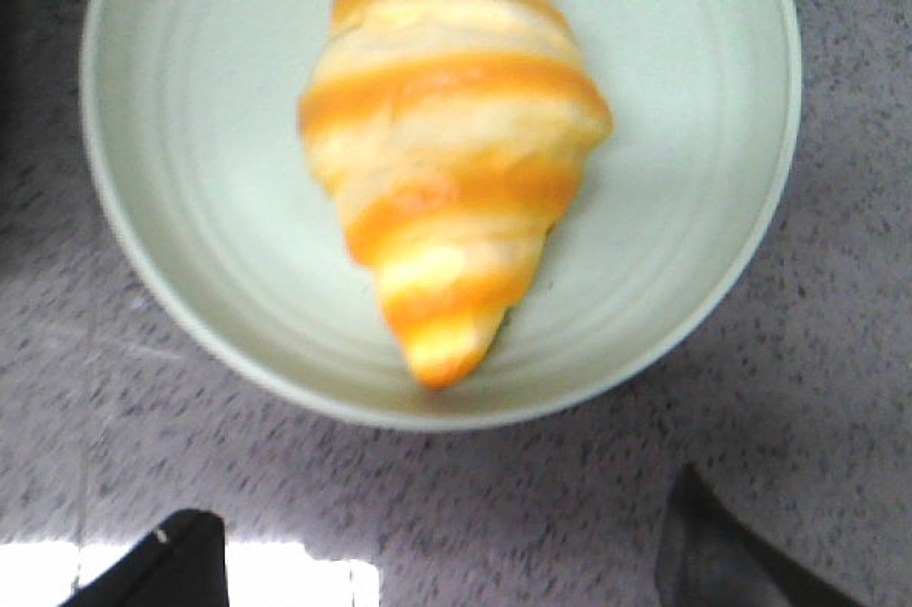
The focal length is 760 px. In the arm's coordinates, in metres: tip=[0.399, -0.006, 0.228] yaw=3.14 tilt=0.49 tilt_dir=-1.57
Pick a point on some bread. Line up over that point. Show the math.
Bread: at (455, 116)
Where the gripper would land: (444, 506)
Gap right in the picture ≈ 0.006 m
Gap up in the picture ≈ 0.097 m
Picture right, in the arm's axes = (cos(yaw), sin(yaw)) = (cos(3.14), sin(3.14)) = (-1.000, 0.002)
Picture up, in the arm's axes = (-sin(yaw), cos(yaw)) = (-0.002, -1.000)
Move = gap right · picture right + gap up · picture up = 0.006 · (-1.000, 0.002) + 0.097 · (-0.002, -1.000) = (-0.006, -0.097) m
Goal = tip + move = (0.399, -0.006) + (-0.006, -0.097) = (0.393, -0.103) m
Length of the move = √((-0.006)² + (-0.097)²) = 0.097 m
Lined up before moving (within 0.02 m)? 0.097 ≥ 0.02, so no
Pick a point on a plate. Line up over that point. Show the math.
Plate: at (219, 214)
Where the gripper would land: (444, 506)
Gap right in the picture ≈ -0.064 m
Gap up in the picture ≈ 0.088 m
Picture right, in the arm's axes = (cos(yaw), sin(yaw)) = (cos(3.14), sin(3.14)) = (-1.000, 0.002)
Picture up, in the arm's axes = (-sin(yaw), cos(yaw)) = (-0.002, -1.000)
Move = gap right · picture right + gap up · picture up = -0.064 · (-1.000, 0.002) + 0.088 · (-0.002, -1.000) = (0.064, -0.088) m
Goal = tip + move = (0.399, -0.006) + (0.064, -0.088) = (0.463, -0.094) m
Length of the move = √(0.064² + (-0.088)²) = 0.109 m
Lined up before moving (within 0.02 m)? 0.109 ≥ 0.02, so no
